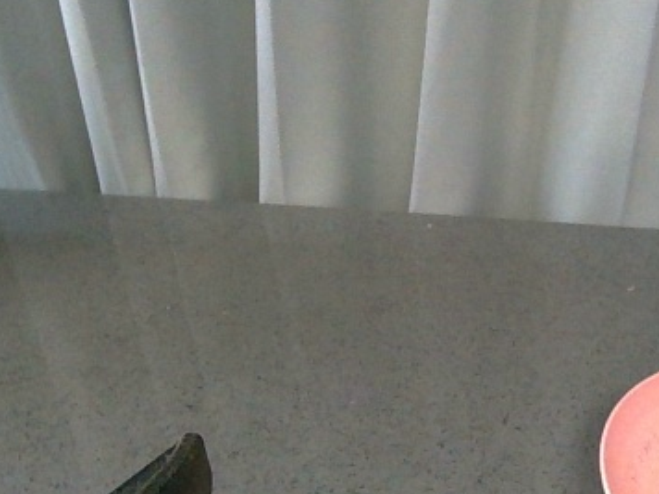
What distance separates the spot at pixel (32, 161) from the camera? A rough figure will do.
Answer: 81 centimeters
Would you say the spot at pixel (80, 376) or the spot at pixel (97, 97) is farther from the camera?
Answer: The spot at pixel (97, 97)
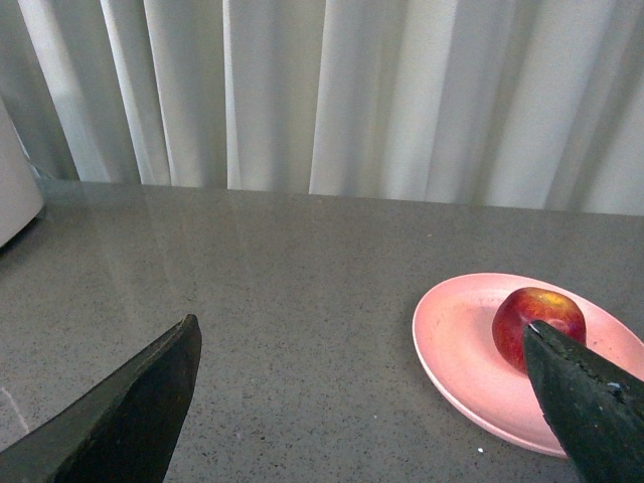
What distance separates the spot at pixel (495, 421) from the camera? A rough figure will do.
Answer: 34 centimeters
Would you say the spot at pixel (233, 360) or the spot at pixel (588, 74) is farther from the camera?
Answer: The spot at pixel (588, 74)
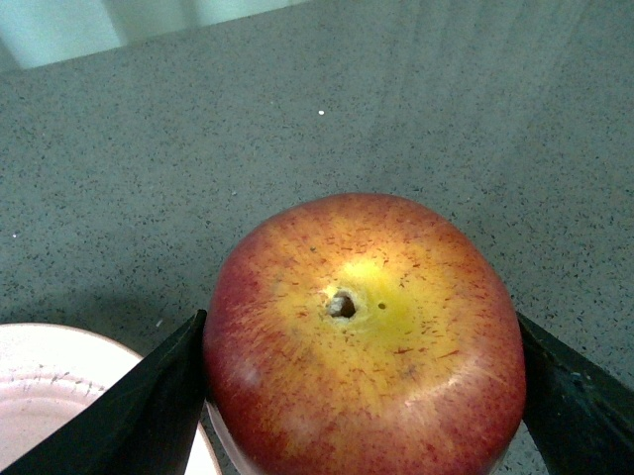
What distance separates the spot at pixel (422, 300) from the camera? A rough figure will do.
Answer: 7 centimeters
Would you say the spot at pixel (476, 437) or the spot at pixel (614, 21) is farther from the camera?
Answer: The spot at pixel (614, 21)
